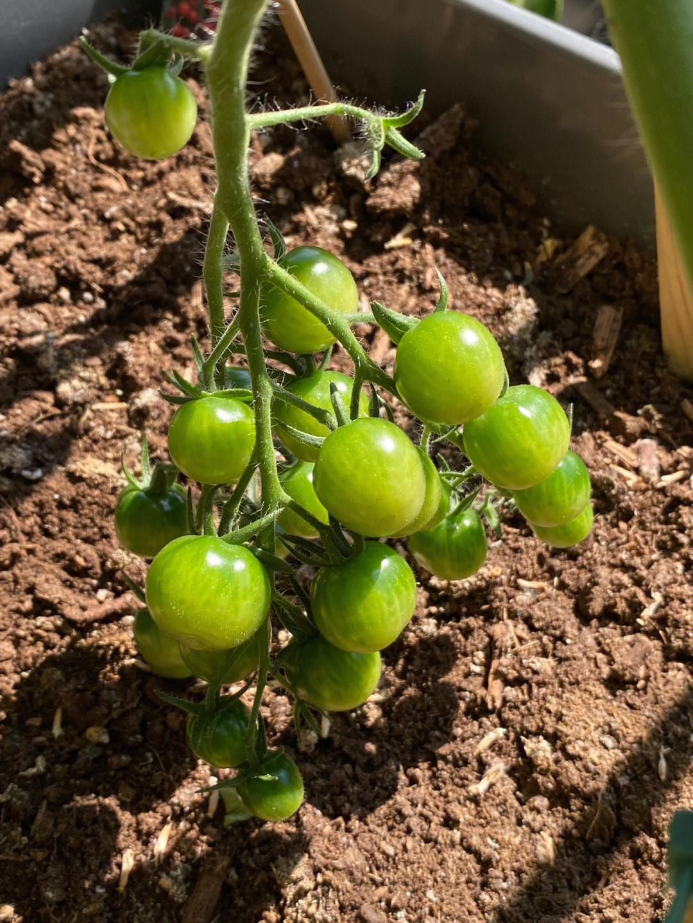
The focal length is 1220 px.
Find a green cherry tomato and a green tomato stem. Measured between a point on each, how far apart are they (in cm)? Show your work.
Green cherry tomato: at (208, 592), depth ≈ 25.5 cm
Green tomato stem: at (258, 694), depth ≈ 28.6 cm
Offset in the image plane ≈ 2.8 cm
Depth offset = 28.6 − 25.5 = 3.1 cm
Total distance = √(offset in the image plane² + depth offset²) = √(2.8² + 3.1²) = 4.2 cm
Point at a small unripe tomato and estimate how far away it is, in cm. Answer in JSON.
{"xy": [151, 113], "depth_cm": 28.5}
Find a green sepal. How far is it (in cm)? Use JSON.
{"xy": [303, 406], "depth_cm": 27.3}
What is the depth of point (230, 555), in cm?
26.0
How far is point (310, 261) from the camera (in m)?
0.289
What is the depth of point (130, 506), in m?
0.337
